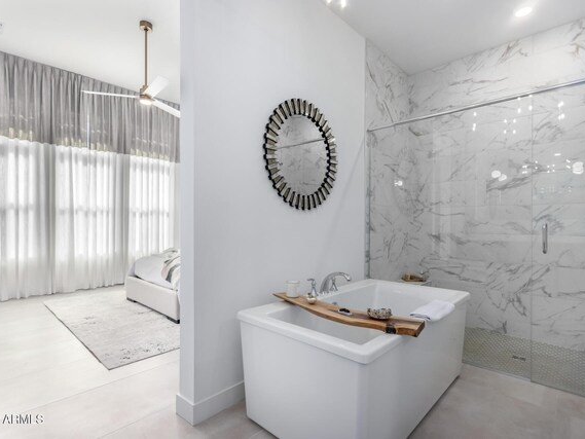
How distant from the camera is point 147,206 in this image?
17.3 feet

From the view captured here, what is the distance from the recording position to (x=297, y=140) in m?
2.38

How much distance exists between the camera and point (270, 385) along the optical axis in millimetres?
1647

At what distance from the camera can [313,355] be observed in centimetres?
144

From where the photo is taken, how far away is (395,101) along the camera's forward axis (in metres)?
3.62

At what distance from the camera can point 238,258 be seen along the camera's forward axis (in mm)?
1986

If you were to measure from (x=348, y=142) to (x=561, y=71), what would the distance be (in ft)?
6.75

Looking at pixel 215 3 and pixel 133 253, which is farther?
pixel 133 253

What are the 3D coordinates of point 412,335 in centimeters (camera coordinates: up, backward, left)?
(-53, -145, -55)

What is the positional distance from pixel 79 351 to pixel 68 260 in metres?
2.31

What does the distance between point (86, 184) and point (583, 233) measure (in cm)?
560

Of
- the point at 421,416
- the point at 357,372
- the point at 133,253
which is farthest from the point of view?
the point at 133,253

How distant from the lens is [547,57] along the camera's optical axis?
2.94 metres

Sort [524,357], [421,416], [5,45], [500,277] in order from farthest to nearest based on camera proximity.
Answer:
[5,45], [500,277], [524,357], [421,416]

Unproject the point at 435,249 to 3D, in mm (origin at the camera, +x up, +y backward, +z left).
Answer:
(-299, -3186, -1438)

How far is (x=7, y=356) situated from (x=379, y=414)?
2.87m

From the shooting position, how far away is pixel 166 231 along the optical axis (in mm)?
5504

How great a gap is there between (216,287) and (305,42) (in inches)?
75.9

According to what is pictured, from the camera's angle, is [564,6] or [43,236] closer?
[564,6]

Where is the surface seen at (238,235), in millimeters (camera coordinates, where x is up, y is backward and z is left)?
(-101, -1986, 334)

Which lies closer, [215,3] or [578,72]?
[215,3]

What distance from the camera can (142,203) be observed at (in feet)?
17.1

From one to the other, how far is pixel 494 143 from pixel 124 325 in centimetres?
389
